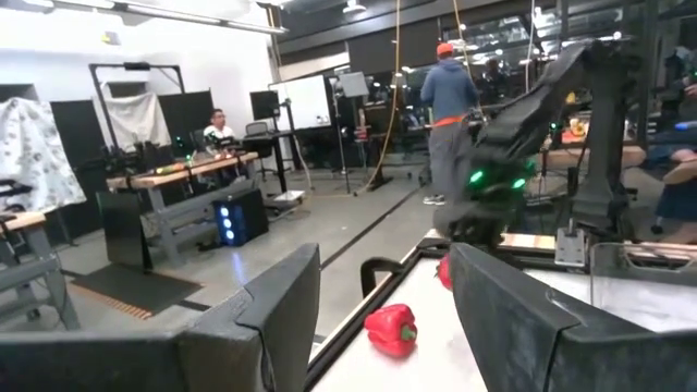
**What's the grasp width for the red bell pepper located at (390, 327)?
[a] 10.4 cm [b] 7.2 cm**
b

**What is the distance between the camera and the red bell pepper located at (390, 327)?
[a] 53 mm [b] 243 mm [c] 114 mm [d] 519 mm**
d

